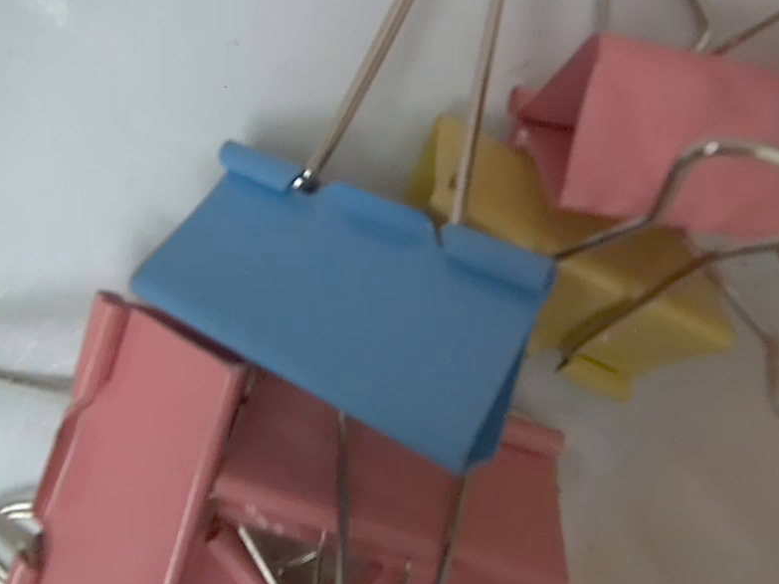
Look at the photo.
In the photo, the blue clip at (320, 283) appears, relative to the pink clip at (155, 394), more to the right.
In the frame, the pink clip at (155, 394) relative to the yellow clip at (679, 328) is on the left.
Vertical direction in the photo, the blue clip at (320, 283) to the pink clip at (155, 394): down.
